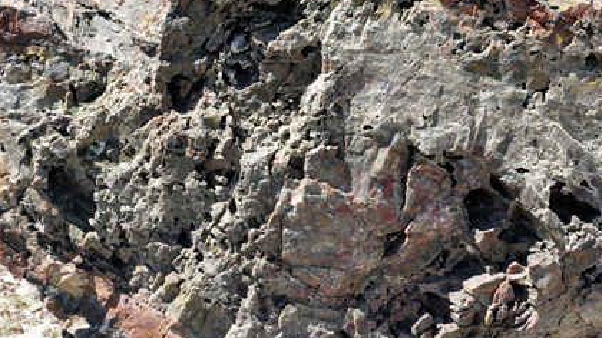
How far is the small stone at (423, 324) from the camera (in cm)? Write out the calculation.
Endpoints: (411, 333), (432, 316)
Physical size ≈ 11.1 cm
Size in the image = √((432 - 411)² + (333 - 316)²) = 27 px
Focal length ≈ 650 px
Distance from the camera = focal length · physical size / size in the image = 650 · 11.1 / 27 = 267.2 cm
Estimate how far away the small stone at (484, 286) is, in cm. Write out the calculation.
Endpoints: (463, 282), (504, 279)
Physical size ≈ 16.6 cm
Size in the image = √((504 - 463)² + (282 - 279)²) = 41 px
Distance from the camera = focal length · physical size / size in the image = 650 · 16.6 / 41 = 263.2 cm
